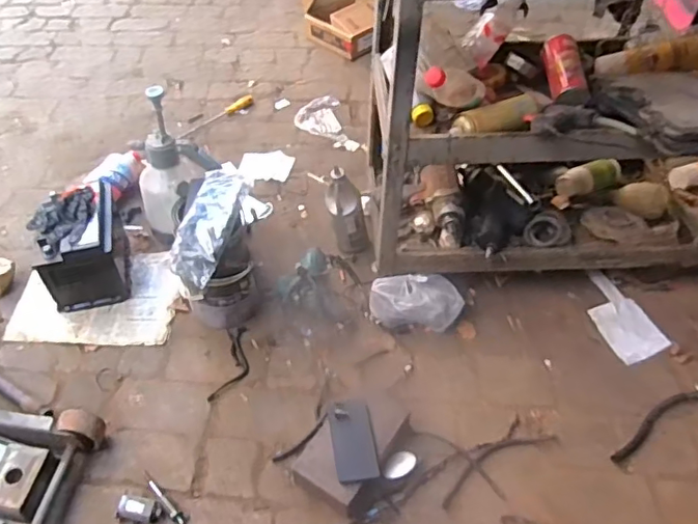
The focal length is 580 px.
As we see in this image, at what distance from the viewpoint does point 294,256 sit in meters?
1.43

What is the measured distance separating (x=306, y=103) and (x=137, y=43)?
30.39 inches

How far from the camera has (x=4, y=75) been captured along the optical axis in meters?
1.97

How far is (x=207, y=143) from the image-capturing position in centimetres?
173.4

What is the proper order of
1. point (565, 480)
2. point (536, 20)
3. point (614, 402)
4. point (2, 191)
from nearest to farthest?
point (565, 480) → point (614, 402) → point (2, 191) → point (536, 20)

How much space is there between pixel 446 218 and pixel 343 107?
720mm

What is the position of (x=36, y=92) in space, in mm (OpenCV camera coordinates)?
(-1060, -574, 1909)

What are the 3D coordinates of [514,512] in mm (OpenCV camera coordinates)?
(288, 437, 1034)

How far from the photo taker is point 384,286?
1.25 m

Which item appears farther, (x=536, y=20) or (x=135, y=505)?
(x=536, y=20)

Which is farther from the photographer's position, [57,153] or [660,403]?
[57,153]

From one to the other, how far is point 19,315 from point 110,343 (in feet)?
0.83

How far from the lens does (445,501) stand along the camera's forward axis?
1.04m

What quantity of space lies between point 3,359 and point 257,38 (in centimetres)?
142.4

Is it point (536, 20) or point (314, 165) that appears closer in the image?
point (314, 165)

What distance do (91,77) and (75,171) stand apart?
0.50m

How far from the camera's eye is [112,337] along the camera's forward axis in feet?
4.11

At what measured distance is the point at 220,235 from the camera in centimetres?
118.1

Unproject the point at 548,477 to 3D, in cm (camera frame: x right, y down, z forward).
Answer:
(36.7, 40.1, 110.6)

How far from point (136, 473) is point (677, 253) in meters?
1.17

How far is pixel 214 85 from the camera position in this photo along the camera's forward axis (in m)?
1.93

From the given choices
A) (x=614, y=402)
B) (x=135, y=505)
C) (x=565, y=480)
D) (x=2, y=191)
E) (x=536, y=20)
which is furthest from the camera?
(x=536, y=20)

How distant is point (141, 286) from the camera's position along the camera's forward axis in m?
1.36
